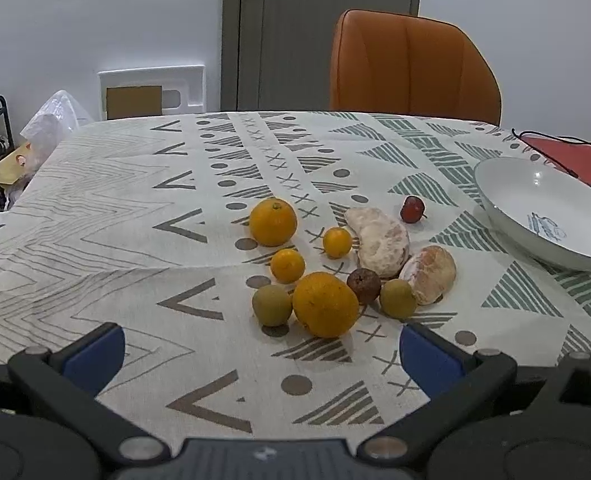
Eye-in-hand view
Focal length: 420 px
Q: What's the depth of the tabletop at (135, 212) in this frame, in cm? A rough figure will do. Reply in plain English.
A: 35 centimeters.
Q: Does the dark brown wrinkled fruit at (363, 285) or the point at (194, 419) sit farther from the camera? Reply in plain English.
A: It's the dark brown wrinkled fruit at (363, 285).
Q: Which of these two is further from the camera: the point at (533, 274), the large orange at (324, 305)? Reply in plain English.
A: The point at (533, 274) lies farther out.
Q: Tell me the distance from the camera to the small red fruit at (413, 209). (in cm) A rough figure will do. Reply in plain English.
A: 38 centimeters from the camera.
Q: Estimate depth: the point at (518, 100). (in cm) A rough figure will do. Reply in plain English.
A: Around 120 centimeters.
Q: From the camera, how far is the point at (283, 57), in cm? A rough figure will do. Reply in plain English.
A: It's about 169 centimeters away.
